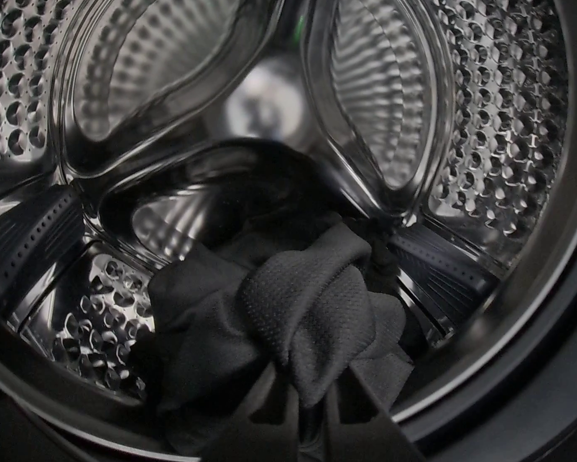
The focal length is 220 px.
less depth (the spot at pixel column 129, row 242 vs the spot at pixel column 173, row 126)	the spot at pixel column 173, row 126
viewer distance to the spot at pixel column 157, row 169	20.3cm
3D distance between the spot at pixel column 157, row 169 and the spot at pixel column 402, row 142	30.9cm
the spot at pixel column 293, row 172 vs the spot at pixel column 402, row 142 farther	the spot at pixel column 402, row 142
